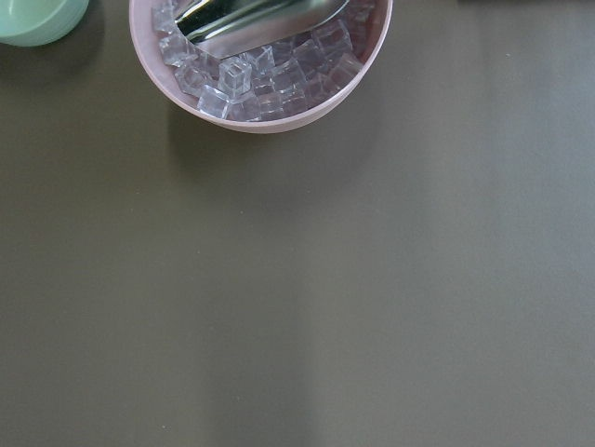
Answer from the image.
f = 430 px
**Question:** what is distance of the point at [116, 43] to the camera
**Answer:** 42.4 centimeters

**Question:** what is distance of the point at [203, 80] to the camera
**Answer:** 34.8 centimeters

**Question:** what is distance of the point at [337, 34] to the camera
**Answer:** 34.3 centimeters

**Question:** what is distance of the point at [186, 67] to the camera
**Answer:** 34.8 centimeters

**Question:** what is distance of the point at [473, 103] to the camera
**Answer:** 39.2 centimeters

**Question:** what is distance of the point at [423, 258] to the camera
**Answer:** 37.9 centimeters

